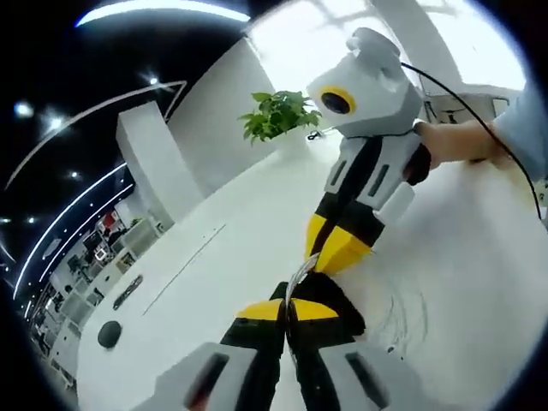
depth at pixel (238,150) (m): 2.36
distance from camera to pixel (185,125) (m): 2.44
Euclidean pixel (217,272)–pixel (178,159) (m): 2.38
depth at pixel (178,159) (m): 2.05
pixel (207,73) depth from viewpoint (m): 1.79
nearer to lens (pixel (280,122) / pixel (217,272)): pixel (217,272)
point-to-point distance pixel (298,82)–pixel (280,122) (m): 1.47
